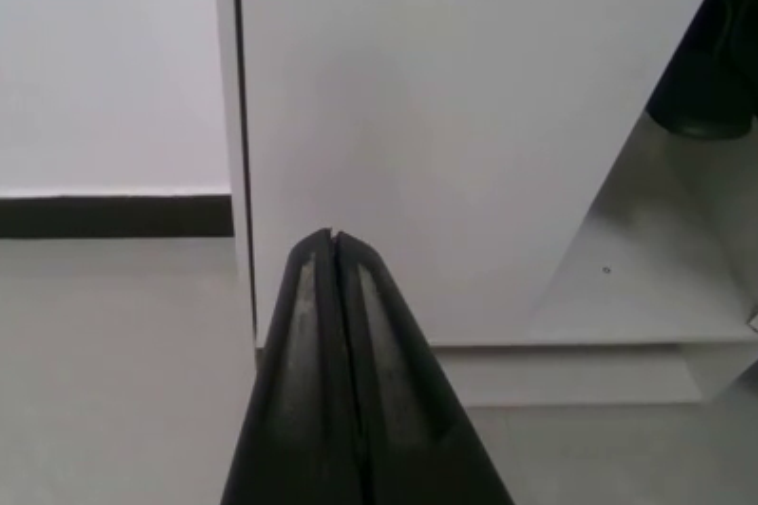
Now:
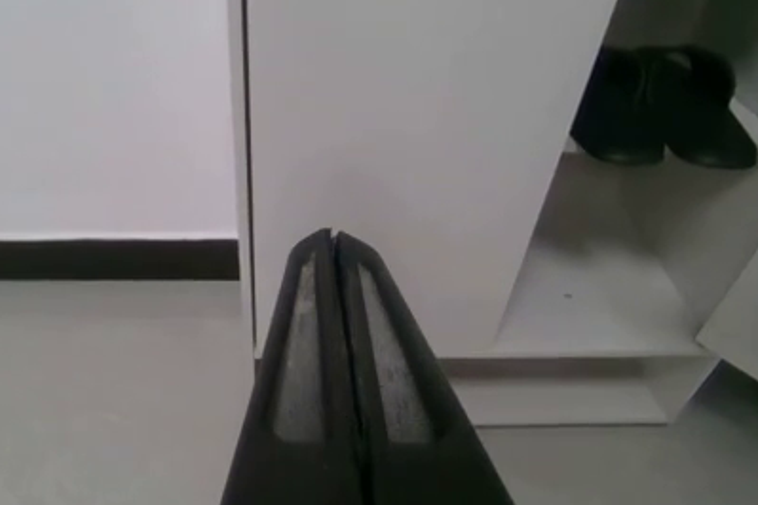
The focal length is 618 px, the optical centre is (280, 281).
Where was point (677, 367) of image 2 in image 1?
[724, 348]
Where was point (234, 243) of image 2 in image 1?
[228, 200]
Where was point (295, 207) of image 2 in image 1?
[301, 194]
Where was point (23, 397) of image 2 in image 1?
[5, 375]
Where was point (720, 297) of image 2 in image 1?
out of view
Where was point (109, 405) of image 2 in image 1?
[98, 384]
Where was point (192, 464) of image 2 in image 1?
[189, 450]
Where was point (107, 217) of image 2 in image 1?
[89, 172]
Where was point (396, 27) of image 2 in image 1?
out of view
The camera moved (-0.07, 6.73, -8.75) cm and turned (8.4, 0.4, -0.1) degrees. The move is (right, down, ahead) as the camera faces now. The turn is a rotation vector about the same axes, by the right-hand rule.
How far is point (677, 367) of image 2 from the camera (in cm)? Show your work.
Match in image 1: (724, 348)
Lens distortion: too large to triangulate
Depth ≈ 75.9 cm
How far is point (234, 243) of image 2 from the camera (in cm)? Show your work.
Match in image 1: (228, 200)
Lens distortion: small
With the camera's turn undone = (228, 200) rotated by (-8.4, -0.4, 0.1) degrees = (224, 291)
Parallax in y = 291 - 243 = 48 px
Pixels from centre = 291 - 281 = 10 px
Depth = (focal length · move down - pixels from centre · move ahead) / parallax = (618 · 6.73 - 10 · (-8.75)) / 48 = (4159.14 - (-87.5)) / 48 = 4246.64 / 48 = 88.5 cm
